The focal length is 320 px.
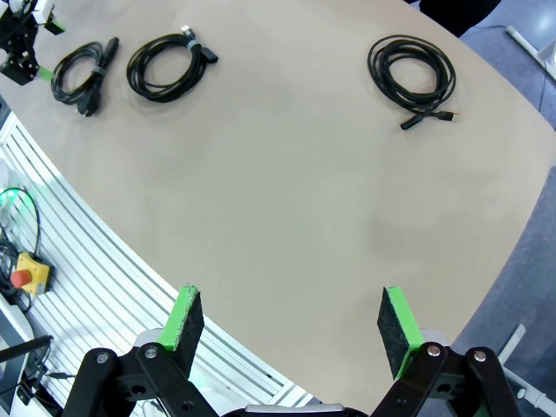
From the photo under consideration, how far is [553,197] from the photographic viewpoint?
1.20 metres

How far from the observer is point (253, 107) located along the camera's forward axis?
17.44 inches

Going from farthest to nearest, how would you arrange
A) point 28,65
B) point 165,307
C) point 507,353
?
1. point 507,353
2. point 165,307
3. point 28,65

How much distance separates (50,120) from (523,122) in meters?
0.83

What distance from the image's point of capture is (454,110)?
1.380 feet

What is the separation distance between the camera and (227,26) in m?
0.46

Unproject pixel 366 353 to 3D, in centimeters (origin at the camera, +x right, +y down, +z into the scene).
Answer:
(12.4, 20.2, 40.4)

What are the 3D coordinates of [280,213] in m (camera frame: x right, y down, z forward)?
(0.004, 0.007, 0.428)

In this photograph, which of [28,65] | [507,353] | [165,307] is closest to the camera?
[28,65]

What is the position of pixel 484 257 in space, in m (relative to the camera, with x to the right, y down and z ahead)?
(0.303, 0.071, 0.400)

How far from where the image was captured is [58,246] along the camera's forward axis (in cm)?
60.9

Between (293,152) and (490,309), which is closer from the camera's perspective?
(293,152)

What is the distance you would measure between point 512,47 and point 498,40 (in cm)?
10.0

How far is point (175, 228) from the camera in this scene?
1.435ft

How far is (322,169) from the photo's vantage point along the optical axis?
42.9 cm

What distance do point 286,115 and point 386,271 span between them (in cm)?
25.6

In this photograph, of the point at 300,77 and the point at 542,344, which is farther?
the point at 542,344

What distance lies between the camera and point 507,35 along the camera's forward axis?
127.5 cm

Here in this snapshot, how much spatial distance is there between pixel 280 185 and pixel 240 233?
0.274 ft

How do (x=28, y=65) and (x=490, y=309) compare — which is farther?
(x=490, y=309)

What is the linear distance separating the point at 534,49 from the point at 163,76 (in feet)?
6.28

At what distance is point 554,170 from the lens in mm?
1211

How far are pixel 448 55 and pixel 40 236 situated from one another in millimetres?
919
